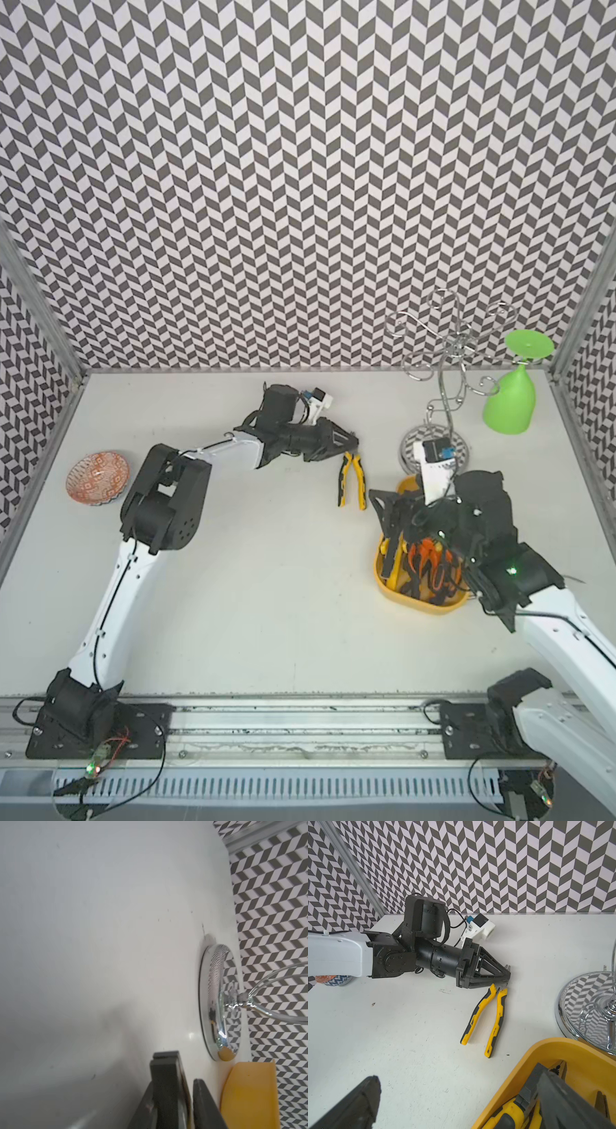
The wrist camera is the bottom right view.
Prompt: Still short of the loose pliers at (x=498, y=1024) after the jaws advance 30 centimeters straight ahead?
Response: no

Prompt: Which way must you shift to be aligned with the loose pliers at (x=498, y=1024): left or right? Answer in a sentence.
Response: With the gripper as reference, the loose pliers at (x=498, y=1024) sits to the right.

